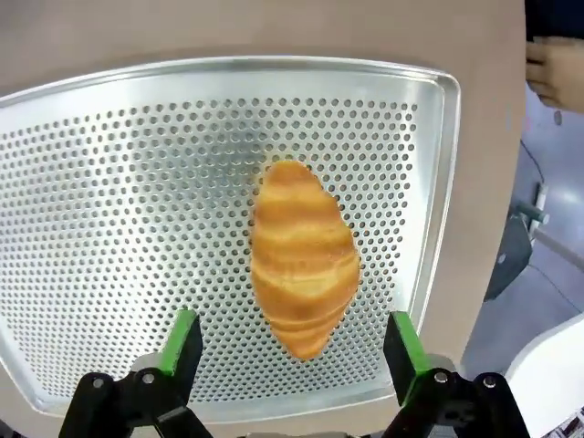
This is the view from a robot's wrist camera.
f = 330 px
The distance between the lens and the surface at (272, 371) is 27.1 centimeters.
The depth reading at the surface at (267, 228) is 18.2 centimeters.
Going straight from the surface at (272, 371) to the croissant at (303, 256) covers 14.6 centimeters.
